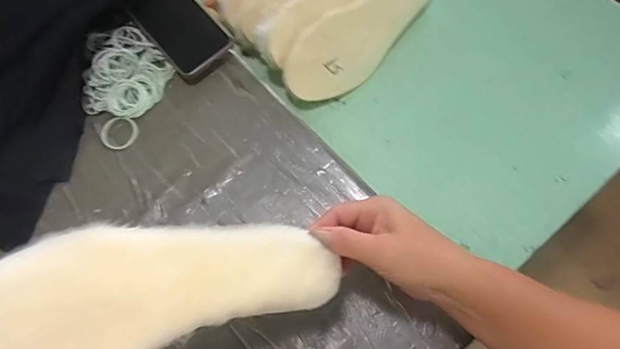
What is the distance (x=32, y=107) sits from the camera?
0.492 m

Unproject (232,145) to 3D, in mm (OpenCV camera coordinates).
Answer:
(-89, -33, 495)

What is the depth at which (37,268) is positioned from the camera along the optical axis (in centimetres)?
25.5

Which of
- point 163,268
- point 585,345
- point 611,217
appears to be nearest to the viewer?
point 163,268

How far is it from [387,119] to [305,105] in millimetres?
108

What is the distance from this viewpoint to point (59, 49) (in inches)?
20.08

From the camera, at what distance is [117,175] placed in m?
0.487

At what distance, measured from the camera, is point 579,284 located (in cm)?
120.7

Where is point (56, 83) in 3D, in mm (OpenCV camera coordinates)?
(-298, -107, 505)

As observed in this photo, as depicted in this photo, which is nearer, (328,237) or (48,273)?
(48,273)

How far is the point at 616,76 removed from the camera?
0.577 metres

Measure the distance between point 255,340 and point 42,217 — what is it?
27.3 cm

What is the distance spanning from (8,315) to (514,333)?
1.145 feet

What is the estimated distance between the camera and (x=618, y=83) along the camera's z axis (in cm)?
57.5

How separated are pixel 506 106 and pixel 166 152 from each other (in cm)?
42.5

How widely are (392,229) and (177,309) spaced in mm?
170

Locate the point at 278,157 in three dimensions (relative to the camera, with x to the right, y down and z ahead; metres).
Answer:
(-0.036, -0.019, 0.488)

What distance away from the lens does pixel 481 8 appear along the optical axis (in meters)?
0.593

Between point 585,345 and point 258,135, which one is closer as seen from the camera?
point 585,345

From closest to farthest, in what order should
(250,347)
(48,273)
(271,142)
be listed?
(48,273) < (250,347) < (271,142)

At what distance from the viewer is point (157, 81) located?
52.2 centimetres

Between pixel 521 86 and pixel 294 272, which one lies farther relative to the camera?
pixel 521 86

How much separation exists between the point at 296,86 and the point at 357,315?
0.283 meters
